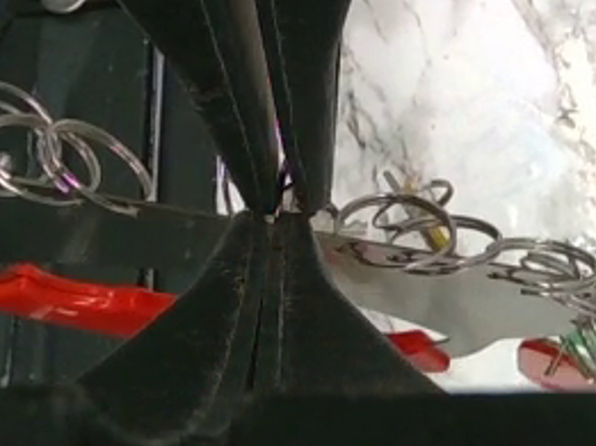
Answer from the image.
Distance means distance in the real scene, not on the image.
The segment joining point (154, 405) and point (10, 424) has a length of 4 centimeters.
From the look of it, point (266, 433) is 4 centimeters from the camera.
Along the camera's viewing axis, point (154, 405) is 8 centimeters out.
